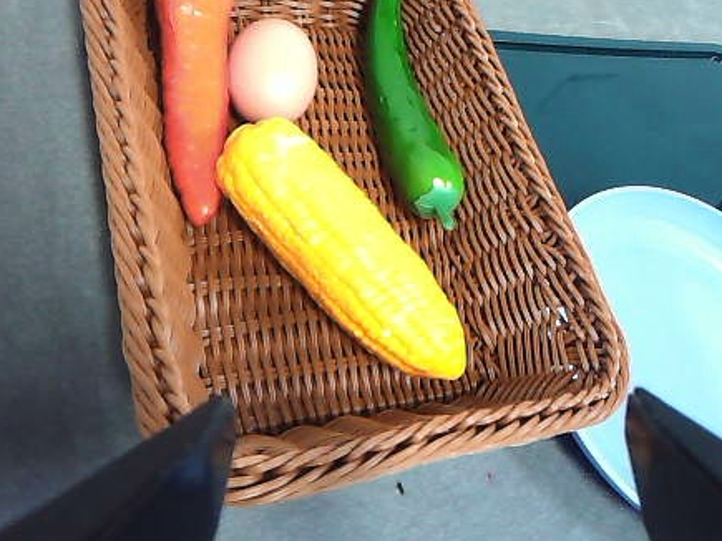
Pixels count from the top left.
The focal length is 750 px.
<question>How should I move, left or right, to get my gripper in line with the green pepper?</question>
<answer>left</answer>
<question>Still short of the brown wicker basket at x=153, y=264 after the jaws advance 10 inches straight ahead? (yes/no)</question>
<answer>No</answer>
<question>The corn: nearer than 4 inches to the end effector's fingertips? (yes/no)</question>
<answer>No</answer>
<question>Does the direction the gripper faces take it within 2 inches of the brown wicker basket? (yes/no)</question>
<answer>No</answer>
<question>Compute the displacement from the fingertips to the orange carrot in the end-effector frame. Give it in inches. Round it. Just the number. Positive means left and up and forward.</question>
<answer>4, 1, 9</answer>
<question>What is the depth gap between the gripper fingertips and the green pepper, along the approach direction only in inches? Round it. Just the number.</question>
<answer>11</answer>
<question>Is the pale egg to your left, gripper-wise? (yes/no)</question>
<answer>Yes</answer>
